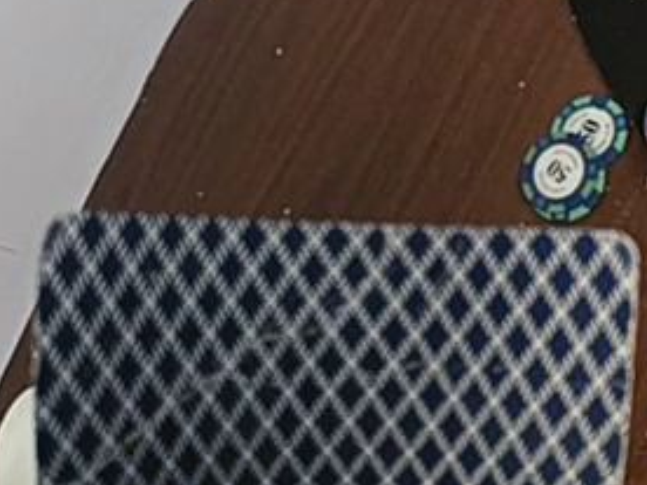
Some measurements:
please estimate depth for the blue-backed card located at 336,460 Looks like 6.8 cm.
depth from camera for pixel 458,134 Maybe 41.4 cm.
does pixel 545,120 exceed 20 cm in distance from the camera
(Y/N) Y
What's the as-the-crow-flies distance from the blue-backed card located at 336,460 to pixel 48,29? Around 56.9 cm.
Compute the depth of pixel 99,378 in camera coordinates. I'd say 6.7 cm.
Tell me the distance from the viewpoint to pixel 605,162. Looks like 35.3 cm.
